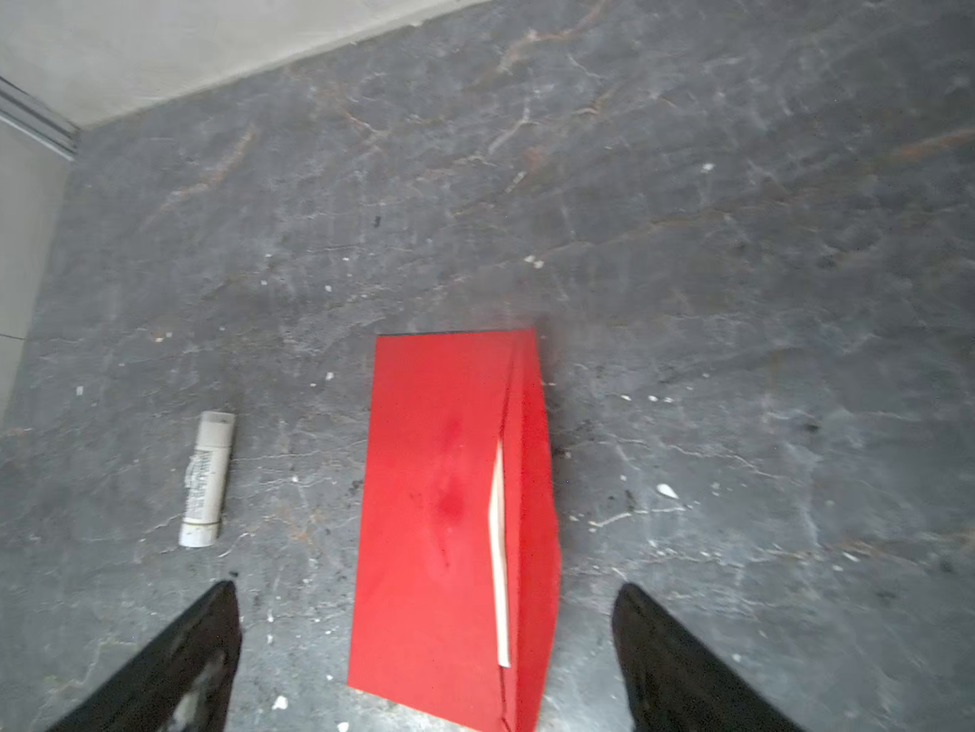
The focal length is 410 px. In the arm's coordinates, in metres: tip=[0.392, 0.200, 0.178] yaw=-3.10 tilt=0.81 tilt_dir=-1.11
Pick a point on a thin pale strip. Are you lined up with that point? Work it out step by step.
Thin pale strip: at (497, 551)
Spot straight below the gripper: (533, 527)
Offset right in the image ≈ -0.023 m
Offset up in the image ≈ -0.013 m
Image right, in the arm's axes = (cos(yaw), sin(yaw)) = (cos(-3.10), sin(-3.10)) = (-0.999, -0.042)
Image up, in the arm's axes = (-sin(yaw), cos(yaw)) = (0.042, -0.999)
Move = offset right × image right + offset up × image up = -0.023 × (-0.999, -0.042) + (-0.013) × (0.042, -0.999) = (0.022, 0.014) m
Target = tip + move = (0.392, 0.200) + (0.022, 0.014) = (0.414, 0.214) m
Distance to move = √(0.022² + 0.014²) = 0.026 m
Lined up (within 0.02 m)? 0.026 ≥ 0.02, so no
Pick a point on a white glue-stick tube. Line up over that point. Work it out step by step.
White glue-stick tube: at (208, 477)
Spot straight below the gripper: (533, 527)
Offset right in the image ≈ -0.248 m
Offset up in the image ≈ 0.028 m
Image right, in the arm's axes = (cos(yaw), sin(yaw)) = (cos(-3.10), sin(-3.10)) = (-0.999, -0.042)
Image up, in the arm's axes = (-sin(yaw), cos(yaw)) = (0.042, -0.999)
Move = offset right × image right + offset up × image up = -0.248 × (-0.999, -0.042) + 0.028 × (0.042, -0.999) = (0.249, -0.018) m
Target = tip + move = (0.392, 0.200) + (0.249, -0.018) = (0.641, 0.182) m
Distance to move = √(0.249² + (-0.018)²) = 0.250 m
Lined up already (within 0.02 m)? 0.250 ≥ 0.02, so no
